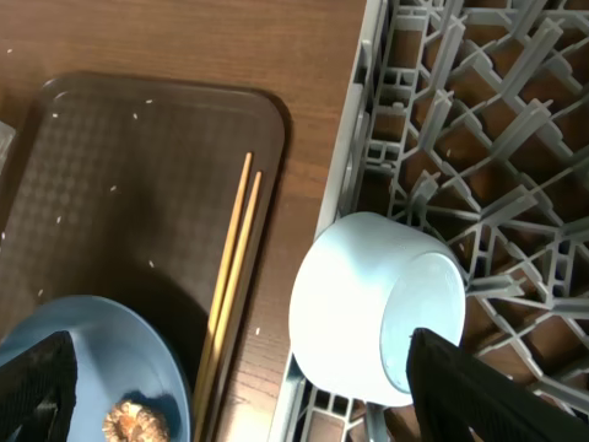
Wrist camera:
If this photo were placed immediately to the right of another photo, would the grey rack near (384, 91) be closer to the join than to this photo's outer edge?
no
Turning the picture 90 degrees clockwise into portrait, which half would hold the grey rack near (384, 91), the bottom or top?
bottom
